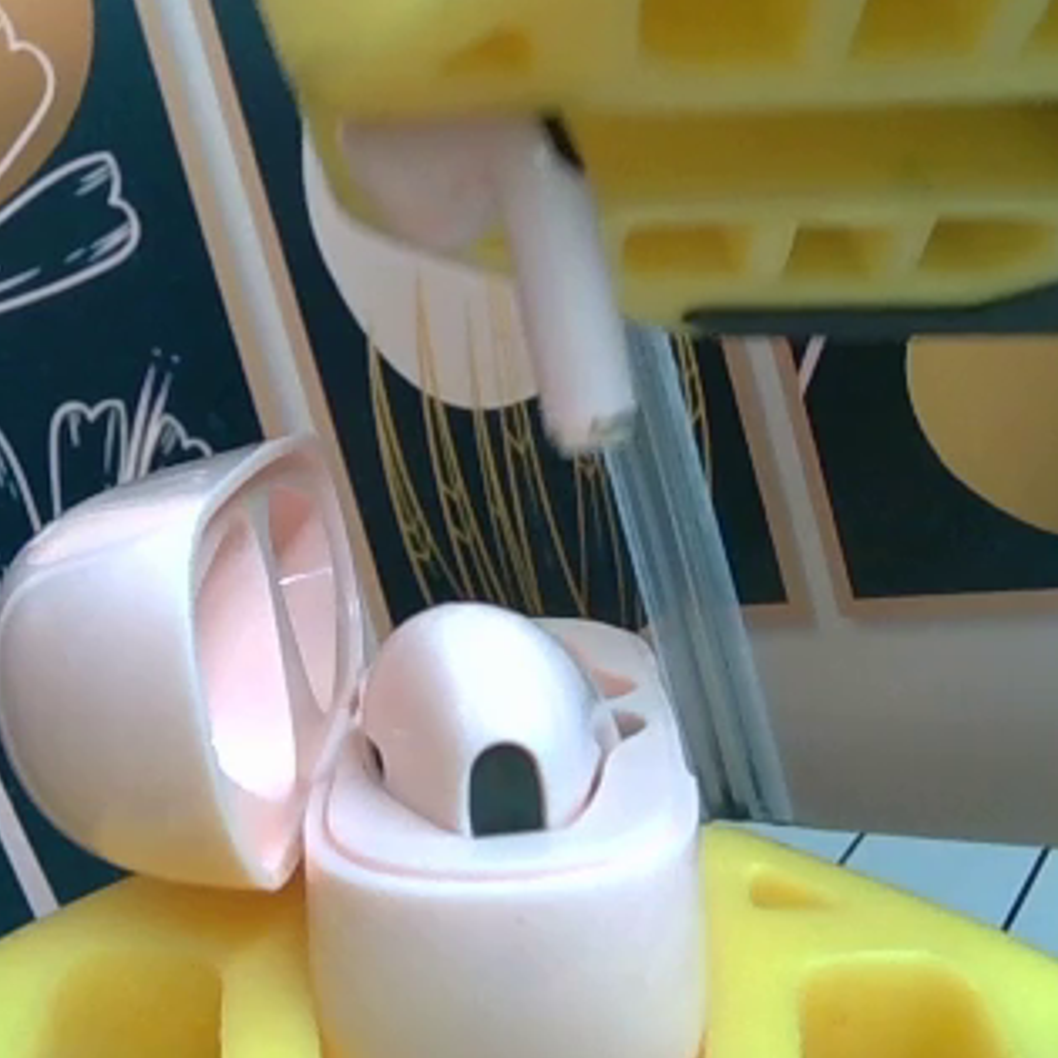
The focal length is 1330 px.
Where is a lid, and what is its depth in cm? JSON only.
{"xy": [179, 619], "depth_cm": 6.5}
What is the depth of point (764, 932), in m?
0.071
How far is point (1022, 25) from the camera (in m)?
0.077
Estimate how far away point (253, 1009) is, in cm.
6.4
